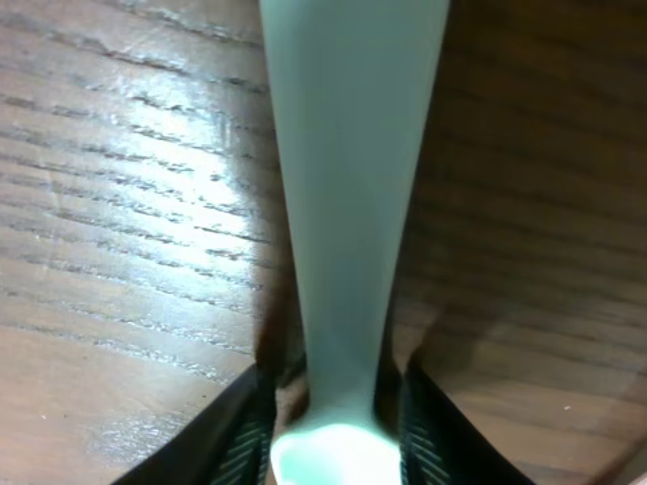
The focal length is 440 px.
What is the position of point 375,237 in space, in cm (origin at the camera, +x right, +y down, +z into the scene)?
(0.9, -0.1, 7.2)

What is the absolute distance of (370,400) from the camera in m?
0.096

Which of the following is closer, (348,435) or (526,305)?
(526,305)

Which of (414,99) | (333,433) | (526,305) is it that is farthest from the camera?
(333,433)

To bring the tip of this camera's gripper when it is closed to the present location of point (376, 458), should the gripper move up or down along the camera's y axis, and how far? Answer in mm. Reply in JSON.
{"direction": "down", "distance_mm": 19}

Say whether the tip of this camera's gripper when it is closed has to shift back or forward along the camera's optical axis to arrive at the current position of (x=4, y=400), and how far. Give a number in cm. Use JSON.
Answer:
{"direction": "forward", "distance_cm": 1.8}

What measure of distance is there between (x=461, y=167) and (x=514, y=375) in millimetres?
52

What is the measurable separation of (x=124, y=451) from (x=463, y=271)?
0.108m

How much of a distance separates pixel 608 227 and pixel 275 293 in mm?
59

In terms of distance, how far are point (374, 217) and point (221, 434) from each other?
40 mm

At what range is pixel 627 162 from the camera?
63 millimetres

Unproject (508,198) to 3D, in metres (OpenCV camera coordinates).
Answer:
(0.029, -0.007, 0.069)

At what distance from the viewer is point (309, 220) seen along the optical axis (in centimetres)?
7.1

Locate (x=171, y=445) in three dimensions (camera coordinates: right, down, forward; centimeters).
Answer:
(-2.1, 2.8, 6.0)

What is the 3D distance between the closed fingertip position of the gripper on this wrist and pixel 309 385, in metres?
0.006

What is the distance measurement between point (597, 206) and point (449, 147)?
2.7cm

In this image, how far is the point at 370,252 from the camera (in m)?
0.074

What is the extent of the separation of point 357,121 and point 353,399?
62 millimetres

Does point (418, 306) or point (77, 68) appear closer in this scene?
point (77, 68)

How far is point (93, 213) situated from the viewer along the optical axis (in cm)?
7.6

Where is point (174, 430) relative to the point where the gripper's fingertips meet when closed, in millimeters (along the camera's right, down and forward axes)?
(-41, 15, 21)

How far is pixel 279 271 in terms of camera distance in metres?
0.081

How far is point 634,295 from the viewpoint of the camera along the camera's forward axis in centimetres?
7.8

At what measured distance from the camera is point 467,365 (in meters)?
0.092

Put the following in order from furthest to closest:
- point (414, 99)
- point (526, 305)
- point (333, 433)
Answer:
point (333, 433) > point (526, 305) > point (414, 99)

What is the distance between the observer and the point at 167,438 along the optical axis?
118mm

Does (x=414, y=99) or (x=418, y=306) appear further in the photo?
(x=418, y=306)
